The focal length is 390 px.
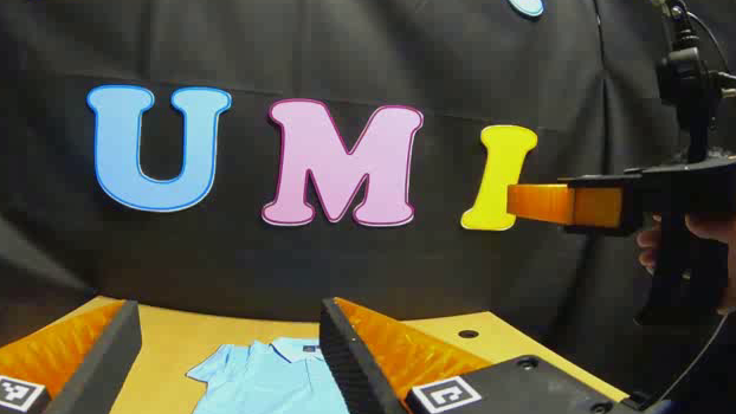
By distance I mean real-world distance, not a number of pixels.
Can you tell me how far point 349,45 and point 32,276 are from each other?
1.065 m

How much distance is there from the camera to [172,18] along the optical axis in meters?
0.684

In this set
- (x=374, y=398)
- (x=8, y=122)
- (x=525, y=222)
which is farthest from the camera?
(x=525, y=222)

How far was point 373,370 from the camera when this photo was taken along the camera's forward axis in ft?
0.351

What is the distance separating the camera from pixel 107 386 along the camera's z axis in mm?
92

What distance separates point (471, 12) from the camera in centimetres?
84.3

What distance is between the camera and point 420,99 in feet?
2.822

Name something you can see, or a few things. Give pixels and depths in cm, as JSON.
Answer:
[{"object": "table", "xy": [153, 411], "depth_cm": 45.6}]

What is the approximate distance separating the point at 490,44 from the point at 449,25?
0.408 feet

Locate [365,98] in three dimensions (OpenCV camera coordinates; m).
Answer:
(0.000, -0.271, 0.830)

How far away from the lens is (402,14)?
2.673ft

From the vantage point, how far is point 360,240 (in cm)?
90.9

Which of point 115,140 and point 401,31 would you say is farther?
point 401,31

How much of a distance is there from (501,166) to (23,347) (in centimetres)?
98.5

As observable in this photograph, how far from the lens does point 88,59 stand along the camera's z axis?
25.02 inches

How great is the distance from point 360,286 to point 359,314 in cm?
82.7

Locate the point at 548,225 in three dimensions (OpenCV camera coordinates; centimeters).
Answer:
(54.1, 8.7, 103.5)

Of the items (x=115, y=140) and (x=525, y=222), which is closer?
(x=115, y=140)
